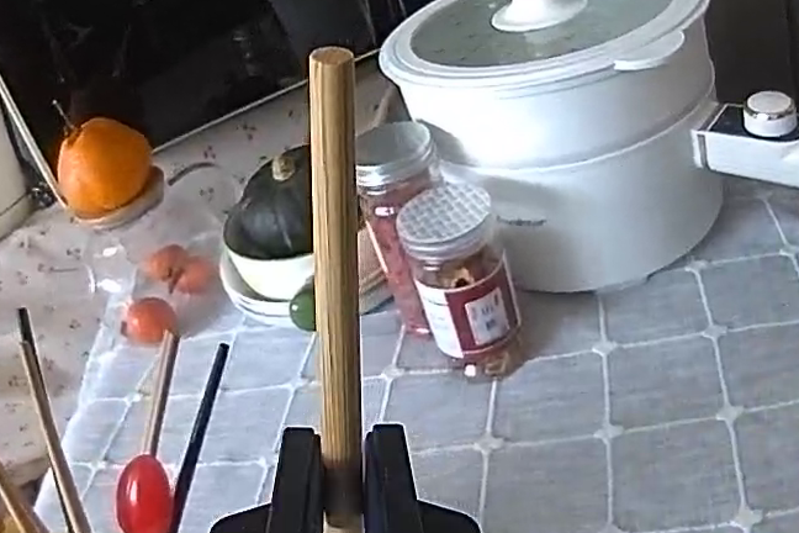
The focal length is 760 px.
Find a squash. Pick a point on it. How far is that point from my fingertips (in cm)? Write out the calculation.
Where the fingertips would meet: at (353, 465), depth ~ 12.9 cm
Squash: at (269, 225), depth ~ 57.6 cm
Ahead = object depth - fingertip depth = 57.6 - 12.9 = 44.7 cm
Right of the fingertips ~ -6.1 cm
Down from the fingertips ~ -6.0 cm
Total distance = sqrt(ahead**2 + right**2 + down**2) = sqrt(44.7**2 + (-6.1)**2 + (-6.0)**2) = 45.5 cm
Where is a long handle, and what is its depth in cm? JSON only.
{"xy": [344, 458], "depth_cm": 11.6}
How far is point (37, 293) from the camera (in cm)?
76.4
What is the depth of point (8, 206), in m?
0.753
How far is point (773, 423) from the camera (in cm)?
36.9
